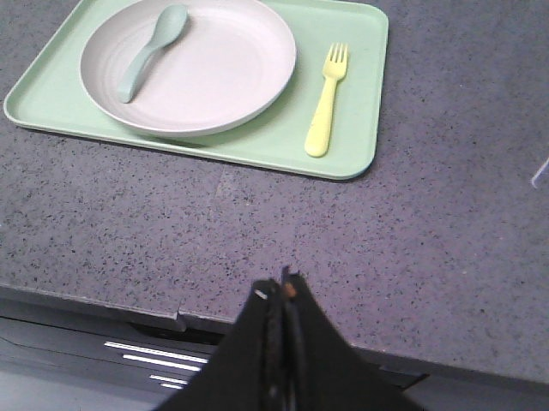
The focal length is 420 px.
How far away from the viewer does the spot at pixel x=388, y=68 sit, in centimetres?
47.0 centimetres or so.

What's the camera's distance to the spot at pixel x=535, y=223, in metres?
Estimated at 0.366 metres.

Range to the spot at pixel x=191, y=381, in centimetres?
The camera is 6.9 centimetres from the spot at pixel x=191, y=381.

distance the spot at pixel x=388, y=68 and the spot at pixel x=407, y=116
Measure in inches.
Approximately 2.8 inches.

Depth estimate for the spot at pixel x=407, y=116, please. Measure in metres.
0.433 metres.

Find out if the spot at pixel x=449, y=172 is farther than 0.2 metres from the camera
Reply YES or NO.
YES

